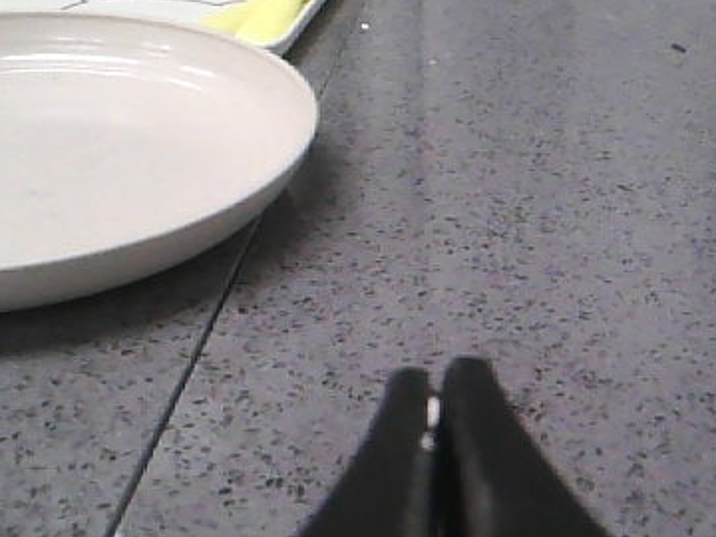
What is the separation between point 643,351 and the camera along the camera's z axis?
266 mm

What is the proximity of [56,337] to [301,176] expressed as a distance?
0.11 metres

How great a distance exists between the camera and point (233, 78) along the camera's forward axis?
37.7 centimetres

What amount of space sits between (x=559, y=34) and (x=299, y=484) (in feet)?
1.15

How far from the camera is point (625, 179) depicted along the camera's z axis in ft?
1.17

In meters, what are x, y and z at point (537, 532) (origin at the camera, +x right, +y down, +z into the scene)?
(0.014, 0.021, 0.079)

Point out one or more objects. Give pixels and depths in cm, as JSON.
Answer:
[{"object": "small yellow fork", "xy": [285, 0], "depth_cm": 48.4}, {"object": "plate", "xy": [22, 156], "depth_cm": 34.8}]

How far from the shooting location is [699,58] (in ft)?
1.57

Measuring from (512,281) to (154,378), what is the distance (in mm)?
107

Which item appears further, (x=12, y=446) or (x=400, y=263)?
(x=400, y=263)

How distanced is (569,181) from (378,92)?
10.8 centimetres

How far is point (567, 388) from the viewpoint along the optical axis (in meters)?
0.25

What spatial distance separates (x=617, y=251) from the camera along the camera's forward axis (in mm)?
311

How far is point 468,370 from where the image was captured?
0.11 meters

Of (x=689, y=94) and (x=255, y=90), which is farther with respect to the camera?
(x=689, y=94)

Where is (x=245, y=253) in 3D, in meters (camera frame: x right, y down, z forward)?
(-0.034, -0.005, 0.302)

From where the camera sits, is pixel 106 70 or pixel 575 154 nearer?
pixel 575 154

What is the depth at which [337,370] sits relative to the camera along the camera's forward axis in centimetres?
25.5
